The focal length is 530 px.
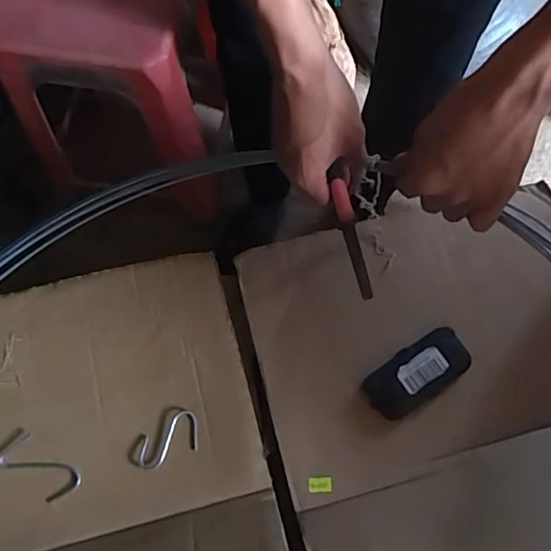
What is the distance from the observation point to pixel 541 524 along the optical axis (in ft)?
1.486

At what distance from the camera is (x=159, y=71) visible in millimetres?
701

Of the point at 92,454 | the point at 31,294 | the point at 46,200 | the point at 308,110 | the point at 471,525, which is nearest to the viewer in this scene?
the point at 308,110

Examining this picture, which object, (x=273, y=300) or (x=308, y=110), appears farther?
(x=273, y=300)

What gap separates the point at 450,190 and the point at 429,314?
198 mm

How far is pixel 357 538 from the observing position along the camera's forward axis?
46.3cm

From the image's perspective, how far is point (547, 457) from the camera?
50.0 cm

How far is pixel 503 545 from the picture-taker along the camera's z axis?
443 millimetres

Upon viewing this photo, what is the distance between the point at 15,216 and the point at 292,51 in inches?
31.52

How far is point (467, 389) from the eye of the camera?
538 mm

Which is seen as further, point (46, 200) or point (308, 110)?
point (46, 200)

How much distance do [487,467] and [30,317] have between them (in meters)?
0.481

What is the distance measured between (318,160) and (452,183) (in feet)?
0.353

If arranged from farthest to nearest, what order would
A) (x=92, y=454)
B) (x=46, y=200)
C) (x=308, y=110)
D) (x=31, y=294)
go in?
(x=46, y=200) > (x=31, y=294) > (x=92, y=454) > (x=308, y=110)

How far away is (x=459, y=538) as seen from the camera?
17.82 inches

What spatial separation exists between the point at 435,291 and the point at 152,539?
0.372 meters

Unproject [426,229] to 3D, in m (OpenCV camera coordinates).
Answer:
(0.166, -0.051, 0.579)

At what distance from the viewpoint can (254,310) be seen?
547mm

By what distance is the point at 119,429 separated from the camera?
1.694ft

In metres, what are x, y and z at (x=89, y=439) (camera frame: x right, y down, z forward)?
(-0.181, 0.159, 0.512)

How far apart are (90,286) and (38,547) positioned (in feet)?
0.827

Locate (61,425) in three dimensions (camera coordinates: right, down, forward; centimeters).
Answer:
(-20.9, 14.7, 51.5)
